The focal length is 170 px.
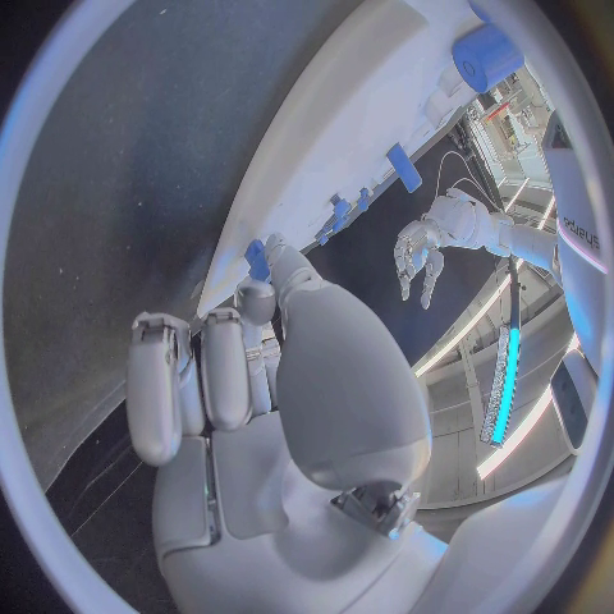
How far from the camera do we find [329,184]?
99 millimetres

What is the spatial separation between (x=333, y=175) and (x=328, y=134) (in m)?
0.04

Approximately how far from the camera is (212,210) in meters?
0.07

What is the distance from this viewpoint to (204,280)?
12.1cm

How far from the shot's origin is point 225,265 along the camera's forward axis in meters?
0.12

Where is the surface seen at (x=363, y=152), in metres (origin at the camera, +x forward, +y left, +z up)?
(0.088, -0.040, 0.077)

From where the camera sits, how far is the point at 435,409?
2.43 metres

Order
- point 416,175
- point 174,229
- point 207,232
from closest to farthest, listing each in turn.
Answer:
point 174,229 → point 207,232 → point 416,175

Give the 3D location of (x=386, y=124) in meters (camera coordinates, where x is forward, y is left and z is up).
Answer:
(0.070, -0.049, 0.082)

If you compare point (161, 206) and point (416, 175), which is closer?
point (161, 206)

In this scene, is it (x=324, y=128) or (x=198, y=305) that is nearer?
(x=324, y=128)

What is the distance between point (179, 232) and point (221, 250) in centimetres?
3.4

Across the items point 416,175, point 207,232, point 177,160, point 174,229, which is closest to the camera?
point 177,160

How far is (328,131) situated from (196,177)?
0.05m

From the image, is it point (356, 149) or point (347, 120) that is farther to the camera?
point (356, 149)

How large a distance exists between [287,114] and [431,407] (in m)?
3.86

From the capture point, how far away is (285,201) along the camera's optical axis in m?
0.08

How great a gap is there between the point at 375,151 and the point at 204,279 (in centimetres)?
14.8

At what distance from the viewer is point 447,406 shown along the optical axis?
2248 mm

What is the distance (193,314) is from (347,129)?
0.17m

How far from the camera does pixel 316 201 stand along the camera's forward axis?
0.11m

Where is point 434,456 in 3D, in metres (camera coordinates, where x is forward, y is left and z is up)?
(2.095, -2.393, -2.148)

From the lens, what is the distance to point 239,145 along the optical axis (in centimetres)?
5.1
